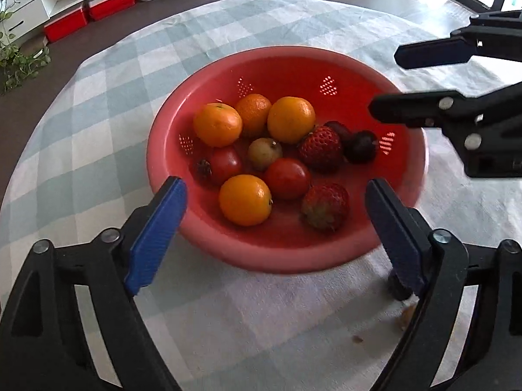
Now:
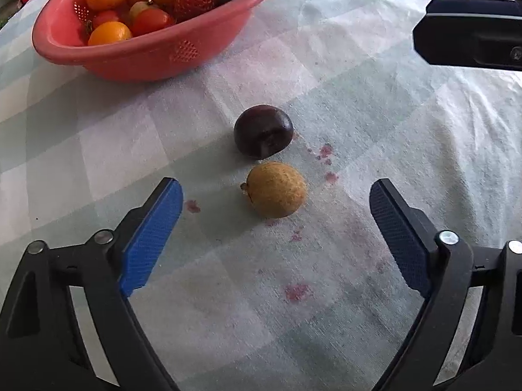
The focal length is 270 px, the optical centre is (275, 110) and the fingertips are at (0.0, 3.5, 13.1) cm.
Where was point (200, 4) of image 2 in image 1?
[332, 152]
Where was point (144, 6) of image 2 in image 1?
[269, 150]
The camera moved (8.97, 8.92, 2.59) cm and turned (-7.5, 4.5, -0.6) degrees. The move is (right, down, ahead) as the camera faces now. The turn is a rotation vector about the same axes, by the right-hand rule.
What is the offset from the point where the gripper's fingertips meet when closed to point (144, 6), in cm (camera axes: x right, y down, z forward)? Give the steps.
Match in image 1: (269, 150)
Lens distortion: too large to triangulate
Depth ≈ 20.0 cm
Right of the camera ≈ -11.3 cm
Down from the camera ≈ -9.0 cm
From the fingertips = (right, down, depth) − fingertips = (-11.3, -9.0, 20.0) − (0.0, 3.5, 13.1) = (-11.3, -12.5, 6.9) cm
Would the fingertips close on that exact spot? no
